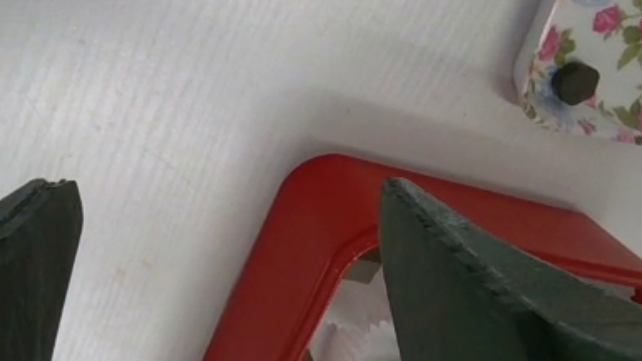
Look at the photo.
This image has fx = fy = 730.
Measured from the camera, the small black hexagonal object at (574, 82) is 30.9cm away.
